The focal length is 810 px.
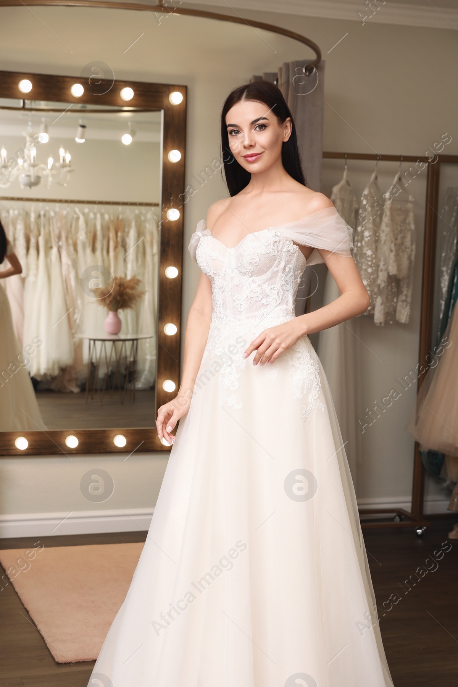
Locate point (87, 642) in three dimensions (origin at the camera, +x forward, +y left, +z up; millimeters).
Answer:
(2801, 502, -1057)

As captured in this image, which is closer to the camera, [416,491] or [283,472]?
[283,472]

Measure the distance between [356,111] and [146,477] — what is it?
2316 millimetres

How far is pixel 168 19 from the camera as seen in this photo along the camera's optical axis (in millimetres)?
4144

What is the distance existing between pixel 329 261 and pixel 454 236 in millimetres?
2804

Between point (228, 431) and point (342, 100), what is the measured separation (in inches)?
119

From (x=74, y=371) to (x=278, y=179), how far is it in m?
2.23

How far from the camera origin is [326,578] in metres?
1.98

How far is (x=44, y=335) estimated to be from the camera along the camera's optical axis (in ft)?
13.3

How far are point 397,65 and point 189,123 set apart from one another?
1.26 meters

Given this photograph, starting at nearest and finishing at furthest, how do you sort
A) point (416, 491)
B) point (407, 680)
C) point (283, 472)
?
point (283, 472), point (407, 680), point (416, 491)

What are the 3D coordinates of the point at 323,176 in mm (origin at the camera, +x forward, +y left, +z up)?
(4471, -512, 904)

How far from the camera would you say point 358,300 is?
2.03 metres

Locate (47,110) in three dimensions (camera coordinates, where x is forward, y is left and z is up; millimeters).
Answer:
(3985, 886, 1134)

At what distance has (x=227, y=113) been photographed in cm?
213

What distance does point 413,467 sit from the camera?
188 inches

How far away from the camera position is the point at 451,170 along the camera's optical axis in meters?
4.77

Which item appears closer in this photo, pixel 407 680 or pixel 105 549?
pixel 407 680

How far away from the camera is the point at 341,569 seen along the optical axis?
78.5 inches

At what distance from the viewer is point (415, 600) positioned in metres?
3.39

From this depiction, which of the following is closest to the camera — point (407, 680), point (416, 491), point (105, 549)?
point (407, 680)

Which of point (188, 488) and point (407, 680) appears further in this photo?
point (407, 680)

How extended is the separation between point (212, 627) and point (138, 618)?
224mm
